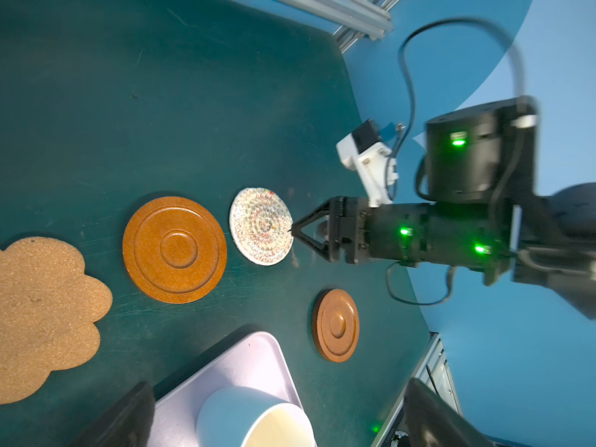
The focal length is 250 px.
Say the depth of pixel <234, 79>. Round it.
36 centimeters
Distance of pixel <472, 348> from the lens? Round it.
61 centimeters
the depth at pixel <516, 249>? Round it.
19 centimeters
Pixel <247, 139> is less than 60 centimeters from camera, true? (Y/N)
Y
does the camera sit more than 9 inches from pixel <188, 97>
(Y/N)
Y
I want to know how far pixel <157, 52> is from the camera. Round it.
29 centimeters
